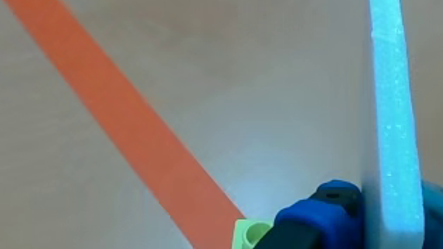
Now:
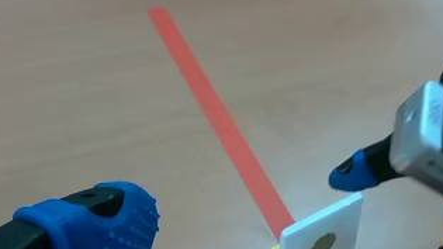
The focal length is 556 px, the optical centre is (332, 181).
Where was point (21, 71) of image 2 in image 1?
out of view
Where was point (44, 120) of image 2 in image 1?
out of view
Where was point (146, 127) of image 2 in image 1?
out of view
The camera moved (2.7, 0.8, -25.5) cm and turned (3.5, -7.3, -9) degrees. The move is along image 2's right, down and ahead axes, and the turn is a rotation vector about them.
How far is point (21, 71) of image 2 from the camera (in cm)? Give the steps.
Same point in image 1: out of view, so can't triangulate
Depth ≈ 47.4 cm
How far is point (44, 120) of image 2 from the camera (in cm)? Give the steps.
Same point in image 1: out of view, so can't triangulate
Depth ≈ 44.3 cm
